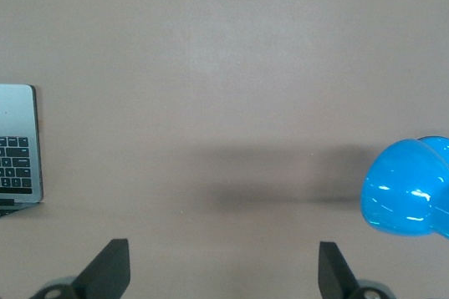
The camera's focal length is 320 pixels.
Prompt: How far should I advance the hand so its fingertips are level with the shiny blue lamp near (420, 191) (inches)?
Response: 6.6

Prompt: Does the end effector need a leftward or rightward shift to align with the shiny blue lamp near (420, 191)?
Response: right

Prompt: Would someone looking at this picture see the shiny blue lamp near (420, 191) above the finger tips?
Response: yes

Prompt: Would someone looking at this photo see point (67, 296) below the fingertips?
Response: yes

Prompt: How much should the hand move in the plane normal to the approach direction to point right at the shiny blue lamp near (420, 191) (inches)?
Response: 7.5 to the right and 0.9 down

